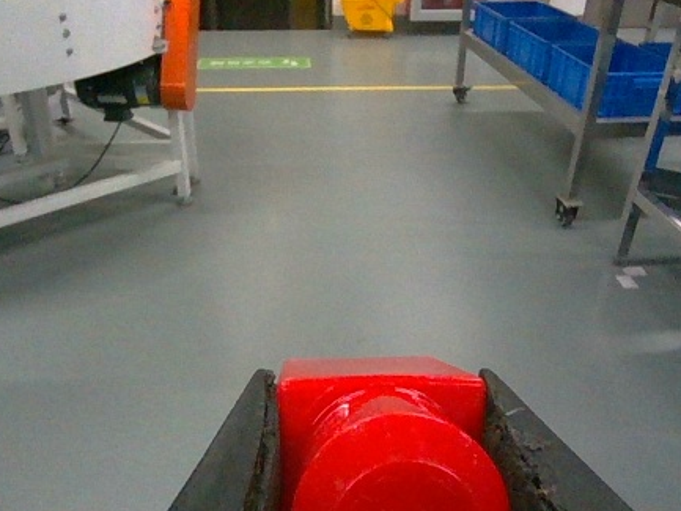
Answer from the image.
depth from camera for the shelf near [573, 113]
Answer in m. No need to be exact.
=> approximately 2.25 meters
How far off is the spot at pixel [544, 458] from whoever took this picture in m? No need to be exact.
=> approximately 0.08 meters
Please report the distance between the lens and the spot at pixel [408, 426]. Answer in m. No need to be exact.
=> approximately 0.07 meters
